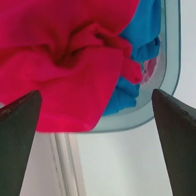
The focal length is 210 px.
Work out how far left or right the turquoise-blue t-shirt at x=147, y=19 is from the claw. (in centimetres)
About 4.8 cm to the right.
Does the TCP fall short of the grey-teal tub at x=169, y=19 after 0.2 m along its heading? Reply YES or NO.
NO
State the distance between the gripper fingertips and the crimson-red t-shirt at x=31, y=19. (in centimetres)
It measures 7.9 cm.
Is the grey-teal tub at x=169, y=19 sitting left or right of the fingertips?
right
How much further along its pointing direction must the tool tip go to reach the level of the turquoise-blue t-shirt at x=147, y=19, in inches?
Looks like 3.0 in.
